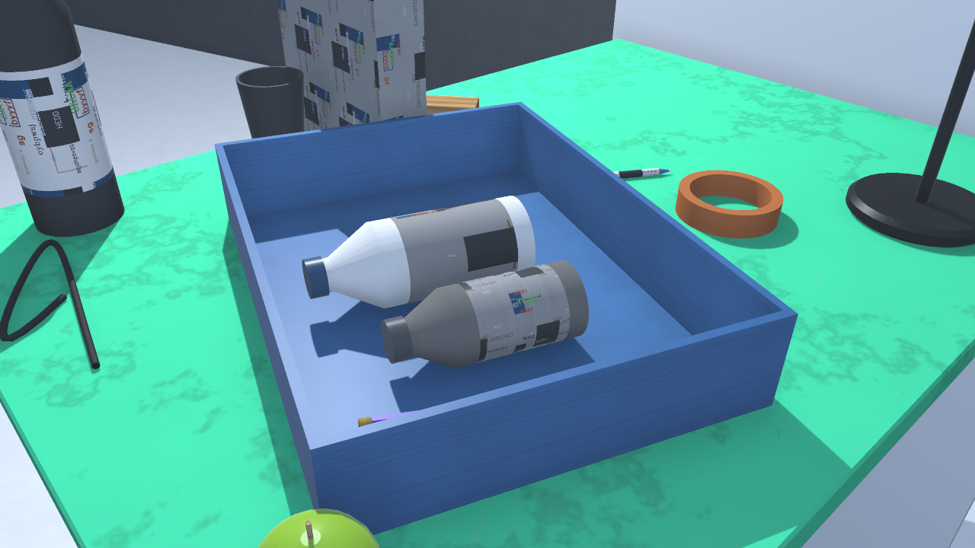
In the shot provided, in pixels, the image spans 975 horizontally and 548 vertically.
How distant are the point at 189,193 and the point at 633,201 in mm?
440

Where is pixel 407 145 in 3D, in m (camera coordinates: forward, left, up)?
(0.744, 0.078, 0.125)

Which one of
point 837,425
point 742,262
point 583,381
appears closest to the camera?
point 583,381

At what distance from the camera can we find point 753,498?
1.447 feet

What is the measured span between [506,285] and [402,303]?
0.097m

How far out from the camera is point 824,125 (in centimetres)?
93.6

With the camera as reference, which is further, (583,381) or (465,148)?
(465,148)

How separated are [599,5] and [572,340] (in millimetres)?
2545

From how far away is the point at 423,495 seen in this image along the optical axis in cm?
41.6

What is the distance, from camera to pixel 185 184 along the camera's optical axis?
0.776 m

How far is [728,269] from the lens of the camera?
0.512 meters

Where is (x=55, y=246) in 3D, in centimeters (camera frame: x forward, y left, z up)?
(66.1, 37.4, 2.4)

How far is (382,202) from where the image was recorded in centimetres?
74.1

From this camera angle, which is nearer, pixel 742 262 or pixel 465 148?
pixel 742 262

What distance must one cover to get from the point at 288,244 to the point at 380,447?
0.331 meters

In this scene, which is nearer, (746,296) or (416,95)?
(746,296)

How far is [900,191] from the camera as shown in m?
0.743

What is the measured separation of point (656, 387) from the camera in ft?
1.475

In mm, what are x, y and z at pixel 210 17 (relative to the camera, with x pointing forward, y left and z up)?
(3860, 1401, 1297)

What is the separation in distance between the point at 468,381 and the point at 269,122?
0.386 meters

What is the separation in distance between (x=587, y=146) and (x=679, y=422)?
461 mm

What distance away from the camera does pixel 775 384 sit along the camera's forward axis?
49.7 centimetres

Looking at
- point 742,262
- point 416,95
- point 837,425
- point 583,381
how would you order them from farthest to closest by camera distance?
point 416,95 → point 742,262 → point 837,425 → point 583,381
